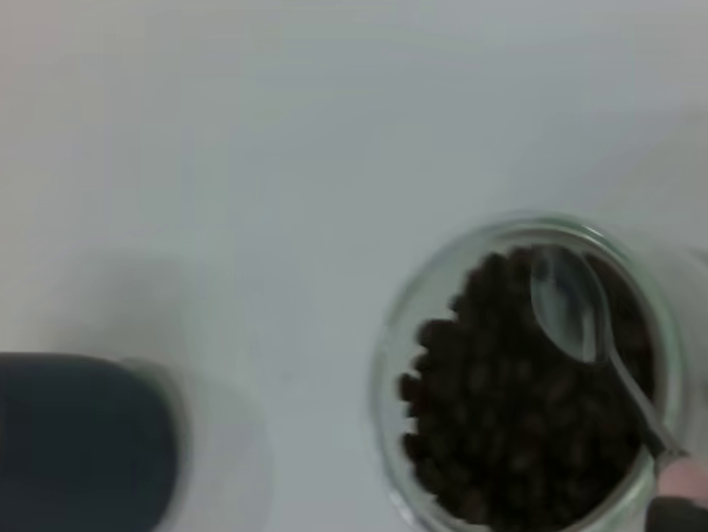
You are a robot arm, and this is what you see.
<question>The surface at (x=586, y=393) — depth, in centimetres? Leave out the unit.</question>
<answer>22.9</answer>
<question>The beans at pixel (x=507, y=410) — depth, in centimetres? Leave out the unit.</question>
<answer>24.1</answer>
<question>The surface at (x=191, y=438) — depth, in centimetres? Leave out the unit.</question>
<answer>41.0</answer>
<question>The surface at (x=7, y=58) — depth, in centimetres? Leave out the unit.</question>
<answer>57.5</answer>
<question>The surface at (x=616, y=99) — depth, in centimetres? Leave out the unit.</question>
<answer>32.2</answer>
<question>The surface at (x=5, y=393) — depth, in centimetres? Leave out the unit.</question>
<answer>35.7</answer>
